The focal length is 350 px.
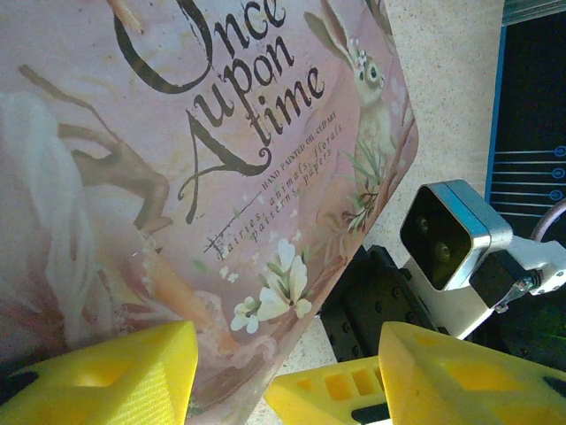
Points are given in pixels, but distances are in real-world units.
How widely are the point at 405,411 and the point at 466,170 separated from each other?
0.511 m

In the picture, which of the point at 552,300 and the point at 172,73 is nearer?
the point at 172,73

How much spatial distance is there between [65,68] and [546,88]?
2.434 ft

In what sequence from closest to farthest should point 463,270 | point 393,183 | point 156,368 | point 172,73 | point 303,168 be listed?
point 156,368
point 172,73
point 303,168
point 463,270
point 393,183

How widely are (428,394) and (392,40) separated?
0.150m

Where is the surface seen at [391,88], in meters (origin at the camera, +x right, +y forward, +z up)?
(0.051, 0.163, 0.058)

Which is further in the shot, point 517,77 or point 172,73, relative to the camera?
point 517,77

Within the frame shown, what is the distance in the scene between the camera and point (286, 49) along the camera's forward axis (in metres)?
0.114

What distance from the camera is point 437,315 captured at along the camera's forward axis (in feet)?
0.589

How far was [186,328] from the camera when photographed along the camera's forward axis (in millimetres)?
84

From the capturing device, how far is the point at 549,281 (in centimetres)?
14.5

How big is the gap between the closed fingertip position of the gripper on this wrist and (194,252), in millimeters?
35

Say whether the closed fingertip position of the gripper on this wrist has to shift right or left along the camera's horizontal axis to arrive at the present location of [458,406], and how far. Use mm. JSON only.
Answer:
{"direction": "right", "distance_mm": 27}

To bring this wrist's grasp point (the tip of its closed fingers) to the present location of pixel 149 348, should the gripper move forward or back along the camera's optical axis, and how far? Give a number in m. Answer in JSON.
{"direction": "back", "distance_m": 0.020}

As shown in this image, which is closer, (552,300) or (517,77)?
(552,300)

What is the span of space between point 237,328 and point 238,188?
0.148 ft

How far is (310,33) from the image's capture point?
12.2 cm

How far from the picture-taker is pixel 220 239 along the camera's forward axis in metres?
0.103

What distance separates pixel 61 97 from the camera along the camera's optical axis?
7.1 centimetres

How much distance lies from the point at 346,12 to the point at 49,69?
4.28 inches

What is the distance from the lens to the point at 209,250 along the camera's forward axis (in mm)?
100

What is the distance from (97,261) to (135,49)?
51 mm

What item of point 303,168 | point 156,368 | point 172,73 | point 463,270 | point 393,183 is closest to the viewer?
point 156,368

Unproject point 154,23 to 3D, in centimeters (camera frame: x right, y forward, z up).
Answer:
(-3.1, 8.3, 4.6)

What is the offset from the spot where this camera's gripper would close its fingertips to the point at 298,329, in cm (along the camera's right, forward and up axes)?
(0.5, 3.9, -1.1)

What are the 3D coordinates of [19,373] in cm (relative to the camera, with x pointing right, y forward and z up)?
(-4.9, 6.3, -3.0)

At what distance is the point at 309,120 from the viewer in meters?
0.126
